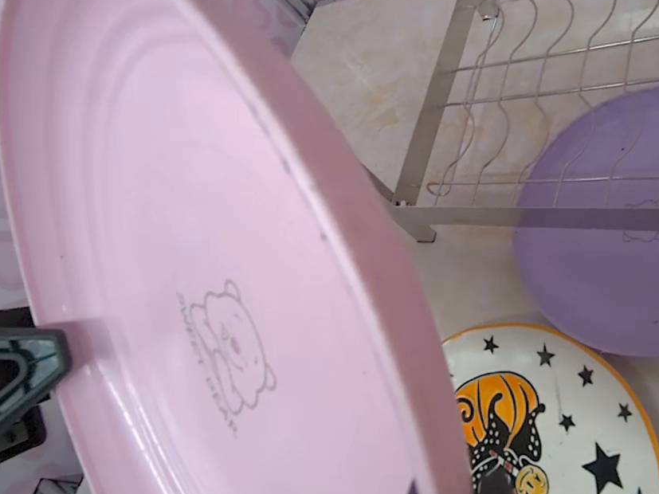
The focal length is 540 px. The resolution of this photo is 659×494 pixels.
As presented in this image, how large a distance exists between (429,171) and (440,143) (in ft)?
0.107

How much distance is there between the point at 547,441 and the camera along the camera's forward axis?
34.2 cm

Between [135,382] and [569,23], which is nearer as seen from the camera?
[135,382]

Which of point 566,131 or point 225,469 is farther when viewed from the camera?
point 566,131

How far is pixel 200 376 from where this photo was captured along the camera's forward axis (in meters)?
0.182

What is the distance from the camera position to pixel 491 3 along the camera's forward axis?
538 millimetres

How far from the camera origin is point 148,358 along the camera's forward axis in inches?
8.13

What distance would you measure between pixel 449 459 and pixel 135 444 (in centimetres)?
17.6

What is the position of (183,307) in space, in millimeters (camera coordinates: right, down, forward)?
(-41, 16, 177)

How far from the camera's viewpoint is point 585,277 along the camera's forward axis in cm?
36.7

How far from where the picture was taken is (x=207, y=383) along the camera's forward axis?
0.179 metres

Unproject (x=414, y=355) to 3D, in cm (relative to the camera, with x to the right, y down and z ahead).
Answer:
(1.2, 1.3, 6.9)

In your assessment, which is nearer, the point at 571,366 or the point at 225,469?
the point at 225,469

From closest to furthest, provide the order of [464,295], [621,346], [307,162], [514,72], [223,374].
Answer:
1. [307,162]
2. [223,374]
3. [621,346]
4. [464,295]
5. [514,72]

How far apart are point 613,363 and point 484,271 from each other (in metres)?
0.132

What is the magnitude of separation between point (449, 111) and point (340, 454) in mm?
478

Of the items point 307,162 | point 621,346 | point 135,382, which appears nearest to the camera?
point 307,162

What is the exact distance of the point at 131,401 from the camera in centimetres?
22.1

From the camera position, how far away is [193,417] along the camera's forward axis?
0.194 m

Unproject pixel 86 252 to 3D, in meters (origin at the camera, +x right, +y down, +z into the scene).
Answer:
(-0.079, 0.000, 0.208)

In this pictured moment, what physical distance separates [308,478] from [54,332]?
0.401 feet

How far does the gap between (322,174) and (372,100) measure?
2.003 ft

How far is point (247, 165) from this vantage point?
4.69 inches
